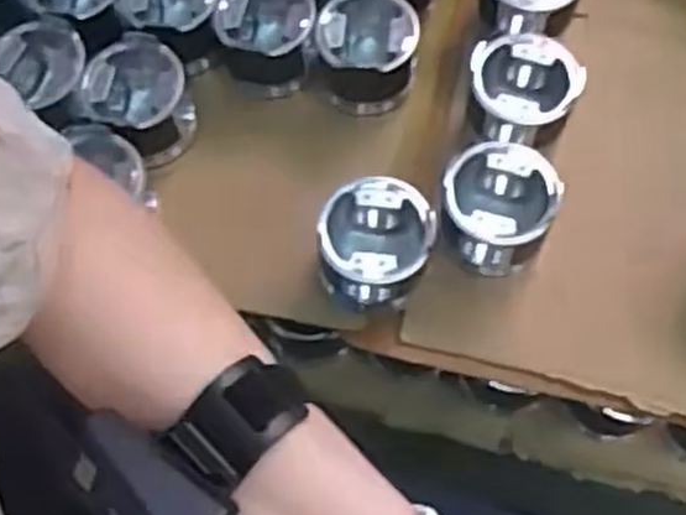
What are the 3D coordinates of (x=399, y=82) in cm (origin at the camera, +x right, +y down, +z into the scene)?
(5.6, -17.2, 86.9)

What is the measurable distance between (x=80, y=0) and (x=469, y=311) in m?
0.51

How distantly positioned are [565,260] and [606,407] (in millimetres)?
181

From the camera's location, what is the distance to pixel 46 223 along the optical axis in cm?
33.8

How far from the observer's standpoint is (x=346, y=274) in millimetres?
755

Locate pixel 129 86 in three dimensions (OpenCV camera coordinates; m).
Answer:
(-0.212, -0.170, 0.875)

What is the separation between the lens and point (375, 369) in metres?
0.93

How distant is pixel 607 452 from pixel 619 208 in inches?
10.06

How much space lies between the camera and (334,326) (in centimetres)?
85.0

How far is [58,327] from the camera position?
1.254 feet

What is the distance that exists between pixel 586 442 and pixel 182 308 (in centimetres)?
62.2

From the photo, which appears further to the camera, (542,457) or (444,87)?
(444,87)

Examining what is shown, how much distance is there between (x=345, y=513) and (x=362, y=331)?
49.0 cm

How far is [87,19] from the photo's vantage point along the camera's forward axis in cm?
86.1

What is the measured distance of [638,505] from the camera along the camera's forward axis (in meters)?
1.08

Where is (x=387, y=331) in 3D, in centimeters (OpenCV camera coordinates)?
(4.1, 6.7, 83.9)

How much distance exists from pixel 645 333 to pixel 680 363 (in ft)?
0.14

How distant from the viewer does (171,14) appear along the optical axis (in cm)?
93.5

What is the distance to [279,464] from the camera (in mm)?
360
